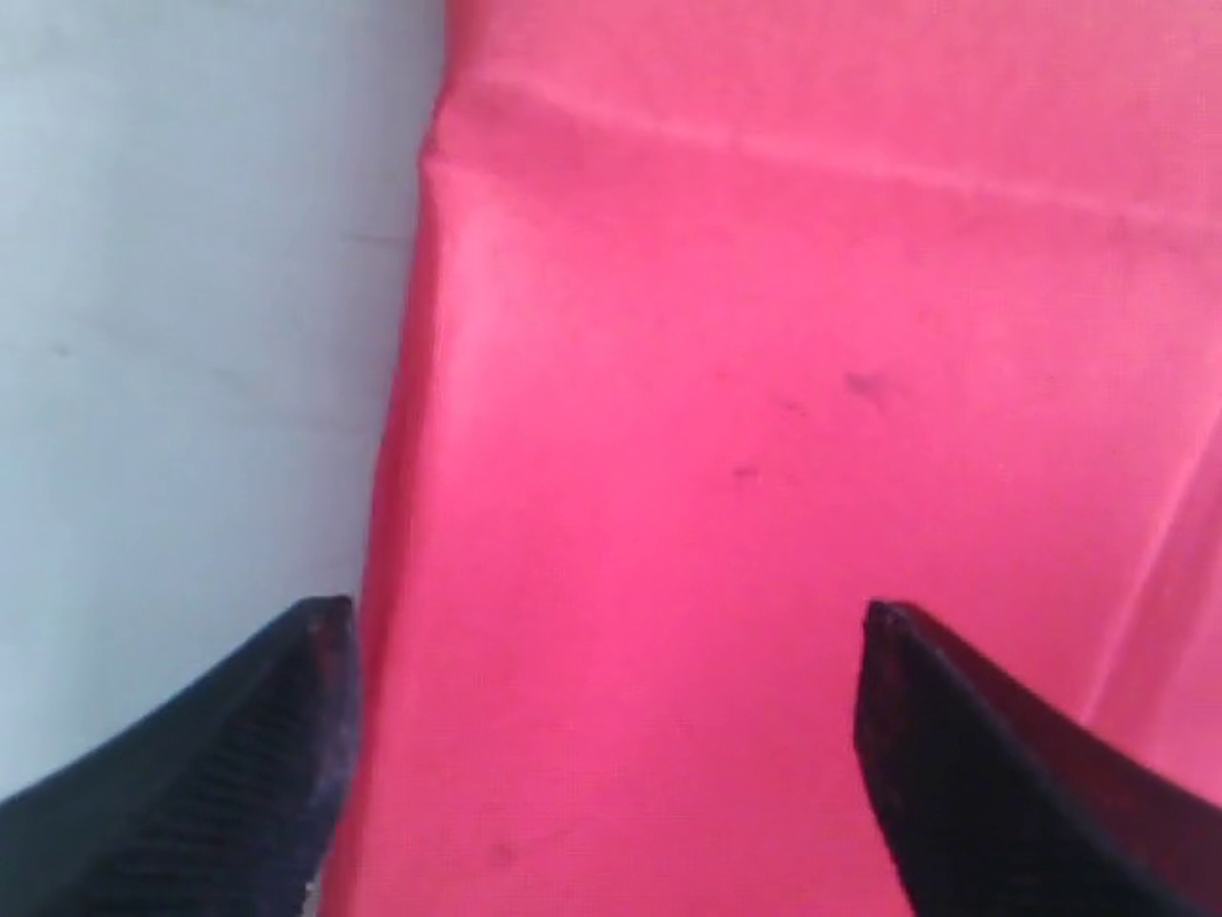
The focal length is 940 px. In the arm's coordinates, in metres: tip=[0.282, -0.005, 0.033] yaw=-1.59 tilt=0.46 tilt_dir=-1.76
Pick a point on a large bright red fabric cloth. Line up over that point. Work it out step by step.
Large bright red fabric cloth: pixel (764, 383)
Where the gripper would land: (496, 501)
Error right in the picture: about 0.054 m
Error up in the picture: about 0.012 m
Picture right, in the arm's axes = (cos(yaw), sin(yaw)) = (cos(-1.59), sin(-1.59)) = (-0.019, -1.000)
Picture up, in the arm's axes = (-sin(yaw), cos(yaw)) = (1.000, -0.019)
Move = error right * picture right + error up * picture up = 0.054 * (-0.019, -1.000) + 0.012 * (1.000, -0.019) = (0.011, -0.054) m
Goal = tip + move = (0.282, -0.005) + (0.011, -0.054) = (0.293, -0.059) m
Length of the move = sqrt(0.011^2 + (-0.054)^2) = 0.055 m
Lined up to begin with (within 0.02 m)? 0.055 >= 0.02, so no
